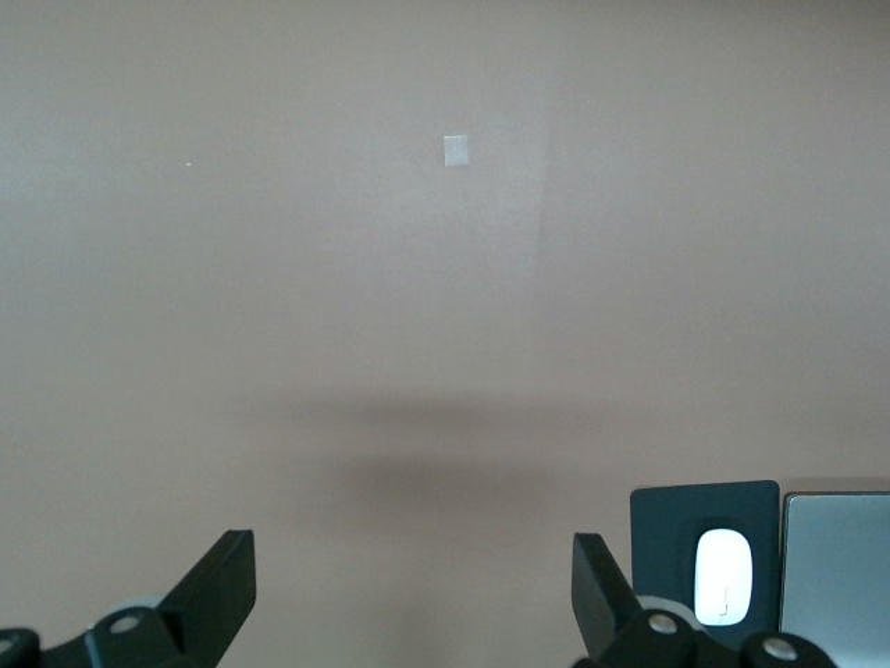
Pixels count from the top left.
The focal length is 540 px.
Can you tell whether the mouse is broader than 4 cm? Answer in JSON. Answer: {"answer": true}
How long is the mouse from one end to the other? I need it in cm. Answer in JSON. Answer: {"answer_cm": 10.8}
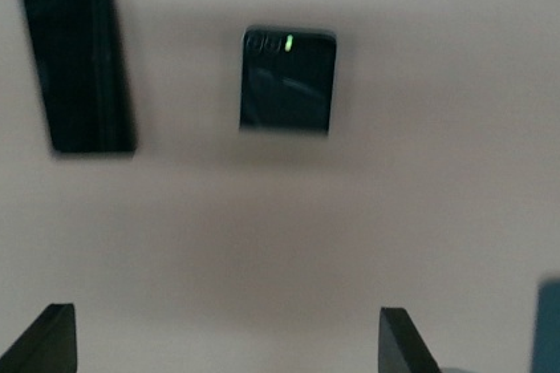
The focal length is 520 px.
Can you tell whether the phone located at (288, 64) is broader than 3 cm? Answer in JSON. Answer: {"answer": true}
